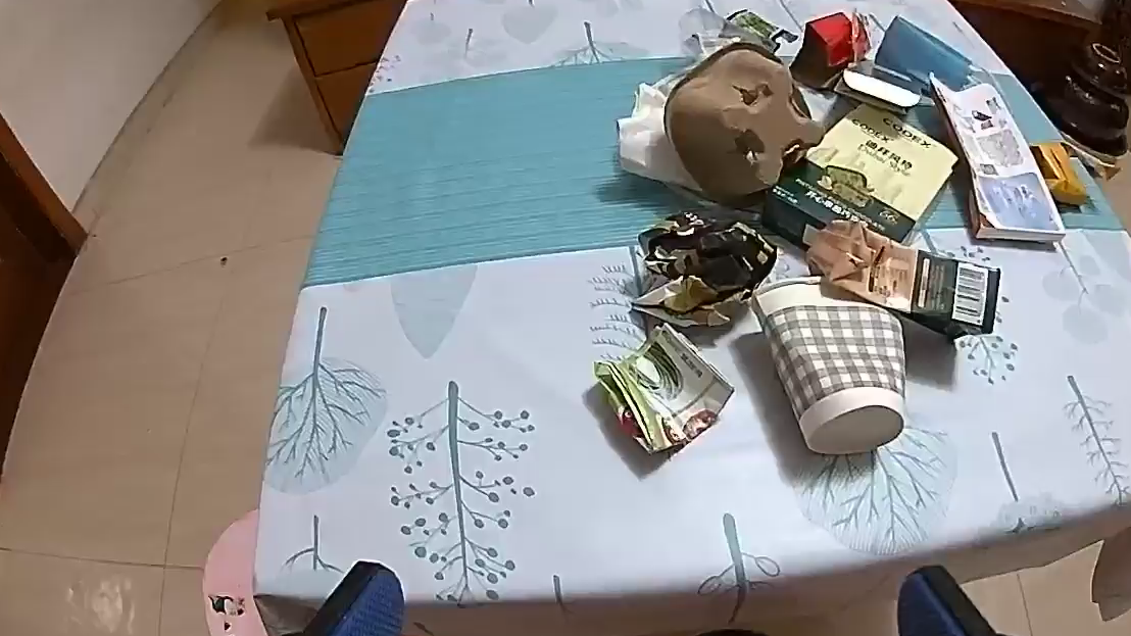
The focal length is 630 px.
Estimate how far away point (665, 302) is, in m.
0.344
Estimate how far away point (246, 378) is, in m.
1.101
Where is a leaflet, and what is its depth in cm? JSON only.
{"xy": [1000, 150], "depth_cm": 43.5}
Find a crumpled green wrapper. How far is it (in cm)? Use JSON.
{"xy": [664, 399], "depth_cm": 33.9}
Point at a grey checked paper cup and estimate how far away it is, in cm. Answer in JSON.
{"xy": [835, 372], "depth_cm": 29.6}
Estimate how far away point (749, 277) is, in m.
0.337
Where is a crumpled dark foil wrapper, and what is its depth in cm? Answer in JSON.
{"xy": [705, 268], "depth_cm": 32.5}
